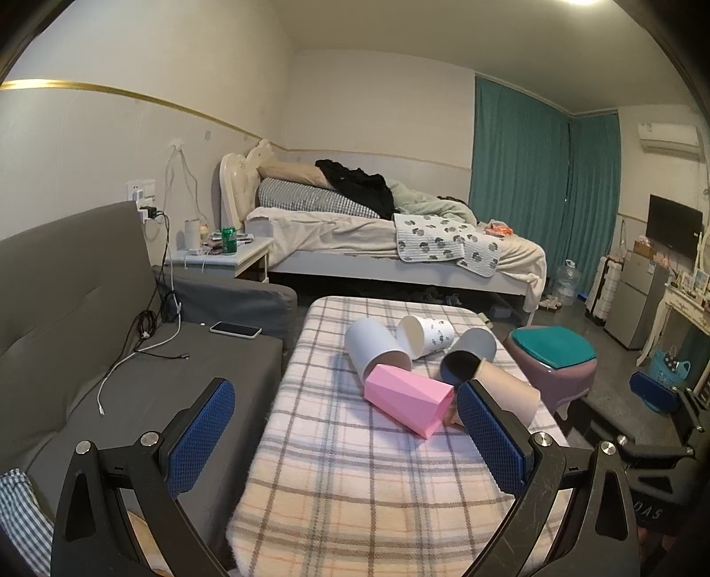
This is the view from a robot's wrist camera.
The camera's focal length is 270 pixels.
Input: Depth of the phone seen at (234, 329) from the viewer?
(A) 84 cm (B) 38 cm (C) 185 cm
Output: A
Input: Can you estimate how far the spot at pixel (359, 326) is from the phone seen at (234, 329)?
(A) 86 cm (B) 40 cm (C) 58 cm
Output: C
Input: What's the depth of the spot at pixel (334, 292) in this frame?
(A) 17 cm (B) 38 cm (C) 179 cm (D) 83 cm
Output: C
Input: Does the pink cup seen at (408, 399) fall at a range of less than 40 cm from the camera?
(A) No (B) Yes
Output: B
Input: Where along the depth axis is the spot at pixel (359, 326), counting from the camera?
(A) 85 cm (B) 40 cm (C) 19 cm (D) 181 cm
Output: B
Input: Okay, the spot at pixel (259, 135) versus the spot at pixel (254, 246): which one's closer to the camera?
(A) the spot at pixel (259, 135) (B) the spot at pixel (254, 246)
Output: B
Input: Camera-to-spot at pixel (321, 398) range?
(A) 34 cm (B) 23 cm
Output: A
